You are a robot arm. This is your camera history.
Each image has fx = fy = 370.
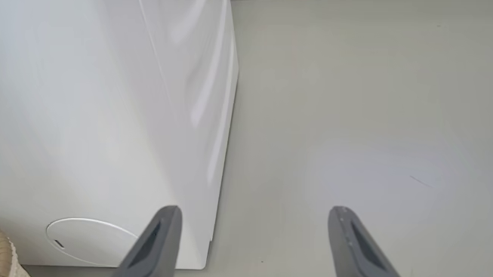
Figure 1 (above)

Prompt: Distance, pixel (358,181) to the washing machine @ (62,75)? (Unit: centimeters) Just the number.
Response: 39.3

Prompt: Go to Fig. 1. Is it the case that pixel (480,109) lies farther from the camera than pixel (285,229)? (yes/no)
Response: yes

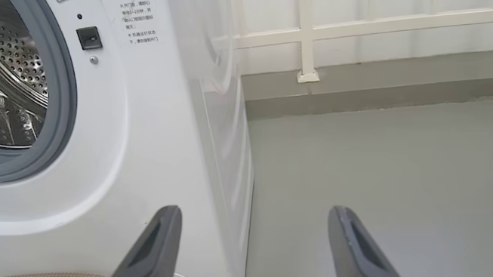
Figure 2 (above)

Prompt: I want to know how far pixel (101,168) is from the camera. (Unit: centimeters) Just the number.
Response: 44.9

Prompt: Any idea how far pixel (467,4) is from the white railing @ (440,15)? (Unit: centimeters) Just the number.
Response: 9.3

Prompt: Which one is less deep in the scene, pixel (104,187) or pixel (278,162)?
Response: pixel (104,187)

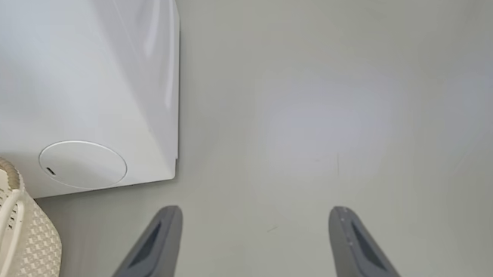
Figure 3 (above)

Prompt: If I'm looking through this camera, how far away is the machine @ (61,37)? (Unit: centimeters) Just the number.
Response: 32.3

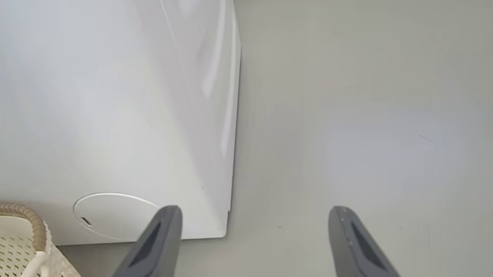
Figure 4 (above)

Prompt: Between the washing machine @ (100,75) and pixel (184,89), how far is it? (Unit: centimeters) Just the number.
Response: 6.6

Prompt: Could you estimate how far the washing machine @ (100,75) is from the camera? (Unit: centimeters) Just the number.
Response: 25.2

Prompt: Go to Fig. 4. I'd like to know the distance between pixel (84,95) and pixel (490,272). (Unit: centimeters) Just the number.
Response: 42.2

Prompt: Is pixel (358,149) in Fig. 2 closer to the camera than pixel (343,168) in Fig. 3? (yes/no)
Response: no

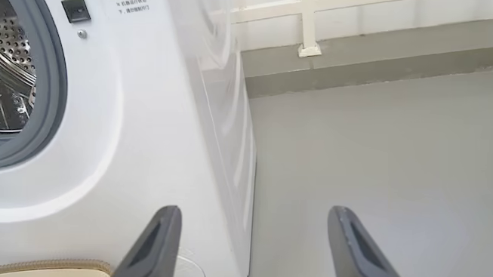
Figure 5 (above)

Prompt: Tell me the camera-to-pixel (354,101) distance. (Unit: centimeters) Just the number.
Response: 104.2

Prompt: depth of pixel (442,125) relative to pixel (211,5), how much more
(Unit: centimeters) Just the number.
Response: 39.7

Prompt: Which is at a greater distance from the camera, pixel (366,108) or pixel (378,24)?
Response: pixel (378,24)

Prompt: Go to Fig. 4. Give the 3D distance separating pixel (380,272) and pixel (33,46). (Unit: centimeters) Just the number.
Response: 24.4

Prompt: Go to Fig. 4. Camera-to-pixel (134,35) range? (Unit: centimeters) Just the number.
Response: 22.9

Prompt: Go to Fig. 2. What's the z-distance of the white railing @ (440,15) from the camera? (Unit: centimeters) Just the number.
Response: 107.7

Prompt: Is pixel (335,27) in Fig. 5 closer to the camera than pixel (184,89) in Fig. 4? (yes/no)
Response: no

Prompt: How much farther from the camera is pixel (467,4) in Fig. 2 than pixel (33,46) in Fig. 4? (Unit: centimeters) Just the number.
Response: 84.9

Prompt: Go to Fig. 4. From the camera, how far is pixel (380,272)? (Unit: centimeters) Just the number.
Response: 7.8

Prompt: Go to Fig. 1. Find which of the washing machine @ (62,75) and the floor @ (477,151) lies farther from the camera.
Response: floor

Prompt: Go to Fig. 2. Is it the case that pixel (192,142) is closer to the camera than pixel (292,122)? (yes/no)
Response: yes

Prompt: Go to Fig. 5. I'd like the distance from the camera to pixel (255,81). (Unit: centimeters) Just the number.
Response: 109.2

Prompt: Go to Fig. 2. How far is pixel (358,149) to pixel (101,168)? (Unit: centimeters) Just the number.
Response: 68.8

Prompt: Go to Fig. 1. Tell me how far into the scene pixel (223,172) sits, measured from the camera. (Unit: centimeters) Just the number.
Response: 52.9

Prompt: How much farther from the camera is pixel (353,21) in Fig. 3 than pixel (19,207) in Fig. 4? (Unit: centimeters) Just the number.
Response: 36.4

